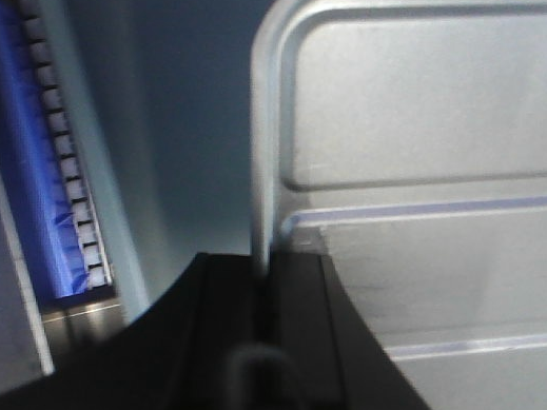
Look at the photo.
Could you work out the distance between the spot at [60, 406] and the spot at [204, 397] in mm? Answer: 19 millimetres
Quick one: depth of the spot at [415, 39] in mm? Answer: 113 millimetres
If you measured straight from the spot at [12, 320] to the spot at [413, 97] with a ruler, what would you get in mm? Answer: 203 millimetres
For this photo, is the spot at [70, 67] or the spot at [204, 397] closer to the camera? Answer: the spot at [204, 397]
Give the 3D distance separating the spot at [415, 39] and the spot at [70, 67]. Answer in mm. Answer: 210 millimetres
please estimate depth for the spot at [413, 97]
Answer in mm. Answer: 119 millimetres
